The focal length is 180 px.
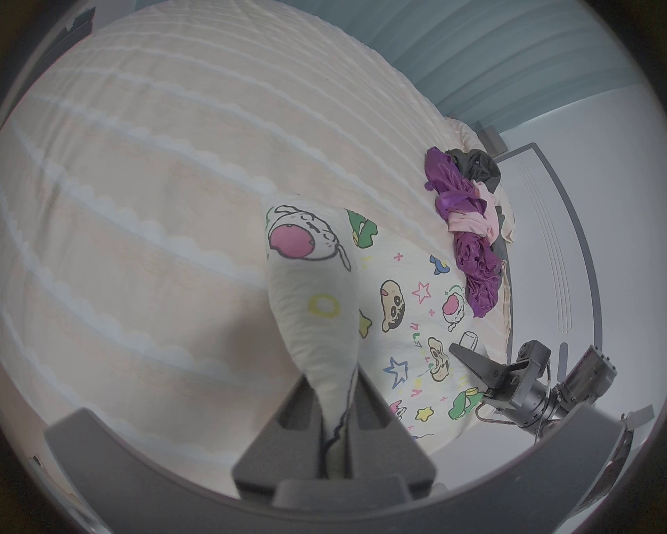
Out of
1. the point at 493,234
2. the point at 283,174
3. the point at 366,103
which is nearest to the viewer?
the point at 283,174

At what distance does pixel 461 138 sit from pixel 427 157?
2.305ft

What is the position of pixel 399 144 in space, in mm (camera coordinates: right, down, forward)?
(134, -247, 308)

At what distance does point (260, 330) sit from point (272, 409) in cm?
6.8

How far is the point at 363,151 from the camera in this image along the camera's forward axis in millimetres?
237

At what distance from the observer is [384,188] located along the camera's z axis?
243 millimetres

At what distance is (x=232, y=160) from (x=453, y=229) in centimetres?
39.9

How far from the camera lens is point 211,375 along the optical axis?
4.05 inches

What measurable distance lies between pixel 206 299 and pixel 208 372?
0.176 feet

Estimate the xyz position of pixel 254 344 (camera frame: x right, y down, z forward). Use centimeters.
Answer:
(-5.9, 5.9, 12.4)

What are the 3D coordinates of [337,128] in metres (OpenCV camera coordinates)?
(0.006, -0.198, 0.219)

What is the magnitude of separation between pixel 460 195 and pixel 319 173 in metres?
0.302

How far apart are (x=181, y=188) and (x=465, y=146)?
1108mm

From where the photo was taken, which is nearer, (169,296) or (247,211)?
(169,296)

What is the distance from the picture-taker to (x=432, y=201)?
328mm

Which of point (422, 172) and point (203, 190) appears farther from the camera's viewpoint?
point (422, 172)

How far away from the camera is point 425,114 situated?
0.499m

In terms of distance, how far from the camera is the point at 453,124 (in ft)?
2.441

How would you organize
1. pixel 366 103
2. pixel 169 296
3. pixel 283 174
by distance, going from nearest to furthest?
pixel 169 296 < pixel 283 174 < pixel 366 103

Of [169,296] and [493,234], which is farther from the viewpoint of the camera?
[493,234]

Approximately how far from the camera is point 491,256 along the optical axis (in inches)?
12.15

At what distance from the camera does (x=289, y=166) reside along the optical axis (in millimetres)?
167

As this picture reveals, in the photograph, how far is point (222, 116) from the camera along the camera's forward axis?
135 millimetres
